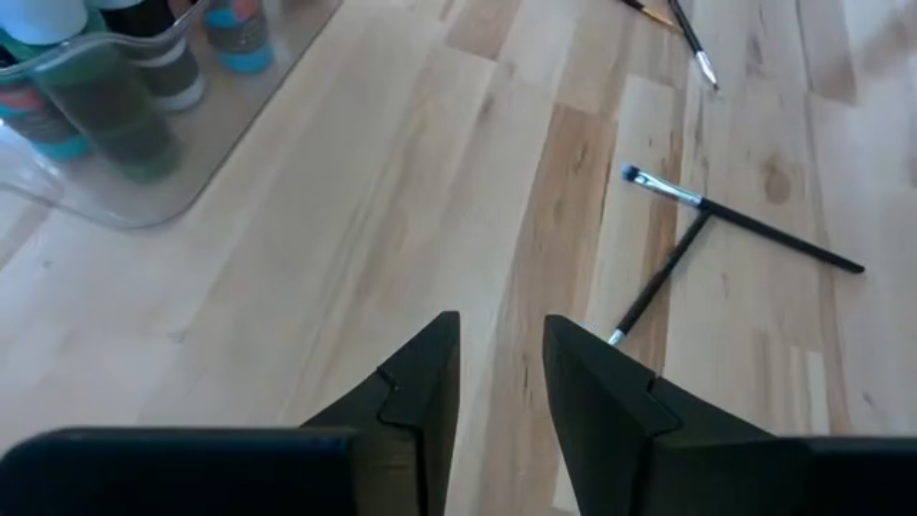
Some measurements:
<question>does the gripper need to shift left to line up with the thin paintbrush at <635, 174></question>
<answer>no</answer>
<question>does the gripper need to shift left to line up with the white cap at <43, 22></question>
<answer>yes</answer>
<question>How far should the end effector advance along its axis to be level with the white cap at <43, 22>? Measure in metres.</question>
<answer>0.082 m</answer>
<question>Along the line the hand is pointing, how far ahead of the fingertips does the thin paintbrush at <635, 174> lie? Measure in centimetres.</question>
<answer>18.5 cm</answer>
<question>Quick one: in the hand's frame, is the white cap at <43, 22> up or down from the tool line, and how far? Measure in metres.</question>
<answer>0.079 m up</answer>
